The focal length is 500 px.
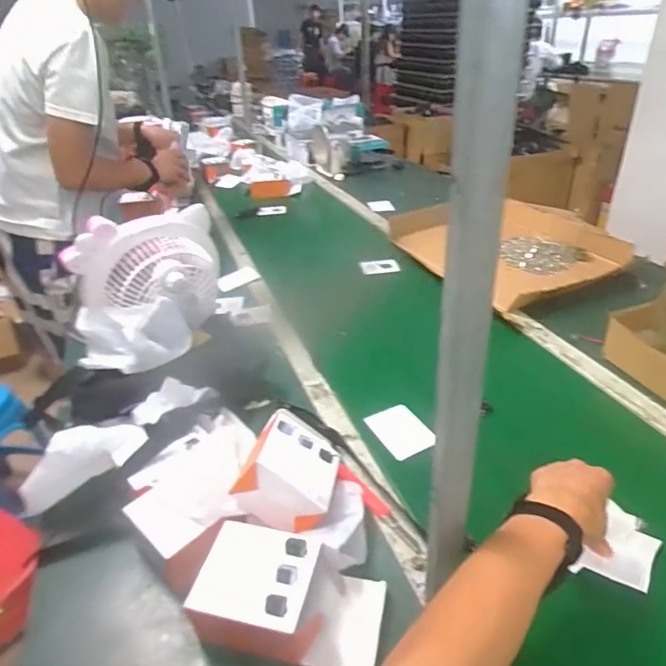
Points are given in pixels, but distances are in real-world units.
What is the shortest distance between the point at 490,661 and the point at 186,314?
65.0 cm

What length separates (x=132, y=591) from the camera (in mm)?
534

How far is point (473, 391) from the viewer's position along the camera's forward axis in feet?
1.255

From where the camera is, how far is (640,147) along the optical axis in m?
2.360

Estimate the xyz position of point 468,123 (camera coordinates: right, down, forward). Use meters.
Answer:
(0.077, -0.118, 0.285)

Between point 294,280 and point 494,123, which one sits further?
point 294,280

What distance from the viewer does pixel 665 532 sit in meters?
0.689

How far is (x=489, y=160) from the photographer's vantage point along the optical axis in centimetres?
29.4

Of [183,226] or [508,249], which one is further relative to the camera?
[508,249]

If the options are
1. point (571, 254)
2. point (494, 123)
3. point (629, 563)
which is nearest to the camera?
point (494, 123)

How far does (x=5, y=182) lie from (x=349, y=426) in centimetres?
82.5

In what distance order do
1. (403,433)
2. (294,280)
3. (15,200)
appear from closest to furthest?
(403,433), (15,200), (294,280)

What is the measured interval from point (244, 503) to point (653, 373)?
0.655 meters

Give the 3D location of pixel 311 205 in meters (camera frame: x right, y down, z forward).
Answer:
(-0.073, -0.440, 1.738)

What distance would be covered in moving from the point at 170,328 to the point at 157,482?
12.00 inches

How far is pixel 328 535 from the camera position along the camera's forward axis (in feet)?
1.746

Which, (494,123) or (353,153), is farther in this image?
(353,153)

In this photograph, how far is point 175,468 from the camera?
579 millimetres

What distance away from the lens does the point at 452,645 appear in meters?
0.329

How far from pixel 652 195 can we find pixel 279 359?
7.408ft

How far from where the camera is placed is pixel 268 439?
572mm

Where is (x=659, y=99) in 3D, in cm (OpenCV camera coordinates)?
(143.3, -102.4, 221.3)

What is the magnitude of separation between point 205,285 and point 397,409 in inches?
15.30
